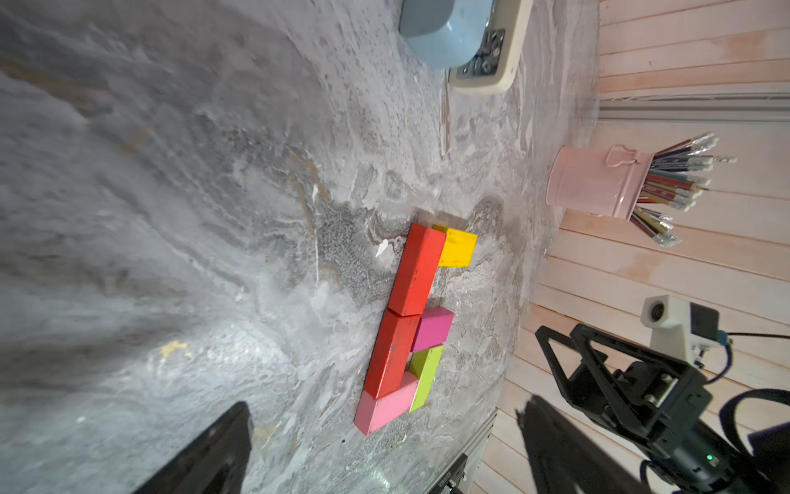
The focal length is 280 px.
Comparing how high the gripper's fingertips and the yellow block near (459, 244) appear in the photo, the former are lower.
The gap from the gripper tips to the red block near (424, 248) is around 107 mm.
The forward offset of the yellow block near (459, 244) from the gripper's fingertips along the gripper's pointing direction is 145 mm.
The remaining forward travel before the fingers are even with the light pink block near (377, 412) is 67 mm.
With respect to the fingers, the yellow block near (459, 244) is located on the right.
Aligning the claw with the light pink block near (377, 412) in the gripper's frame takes 8 mm left and 99 mm down.
